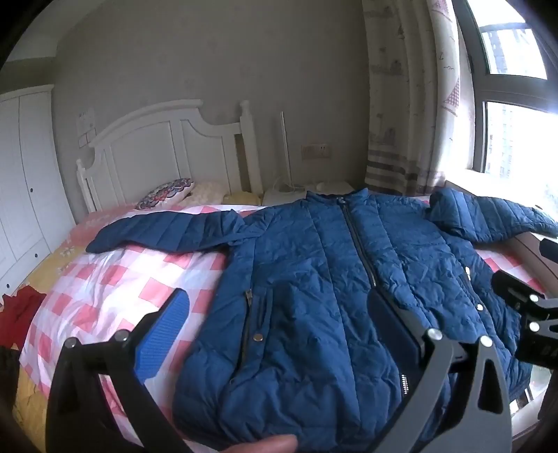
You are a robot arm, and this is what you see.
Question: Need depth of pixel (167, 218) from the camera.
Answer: About 53.5 cm.

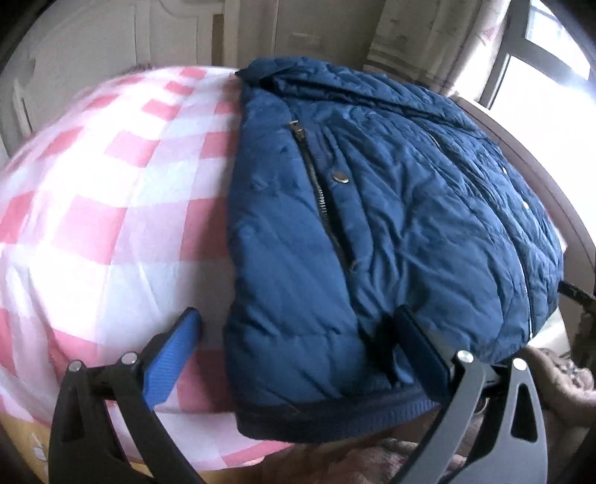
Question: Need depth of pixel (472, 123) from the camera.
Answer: About 32.2 cm.

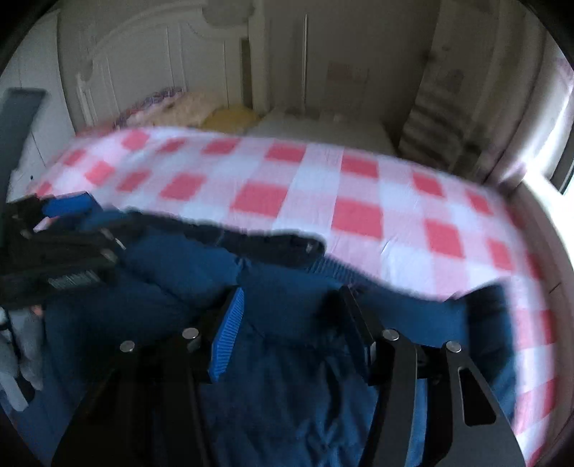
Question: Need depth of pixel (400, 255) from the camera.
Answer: About 20.4 cm.

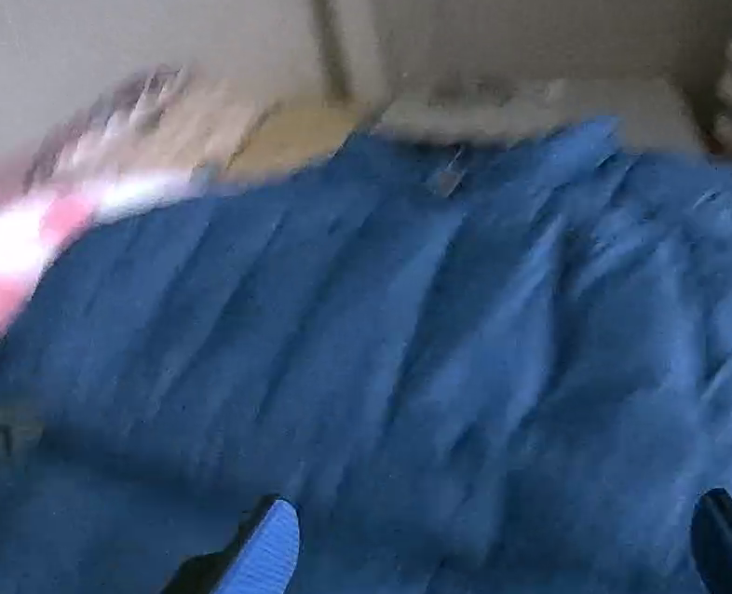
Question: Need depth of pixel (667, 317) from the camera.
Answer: About 16.2 cm.

